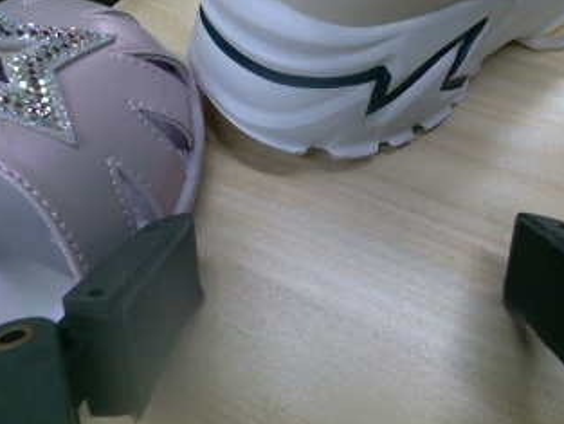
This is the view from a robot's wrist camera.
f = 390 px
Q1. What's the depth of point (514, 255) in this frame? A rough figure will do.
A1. 82 millimeters.

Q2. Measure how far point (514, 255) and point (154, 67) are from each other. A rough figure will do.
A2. 96 millimeters.

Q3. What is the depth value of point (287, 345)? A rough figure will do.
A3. 96 millimeters.

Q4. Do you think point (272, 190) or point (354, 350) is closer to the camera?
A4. Point (354, 350).

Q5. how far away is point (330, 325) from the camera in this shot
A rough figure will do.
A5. 97 millimeters.

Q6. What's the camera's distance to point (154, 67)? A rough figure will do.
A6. 100 millimeters.

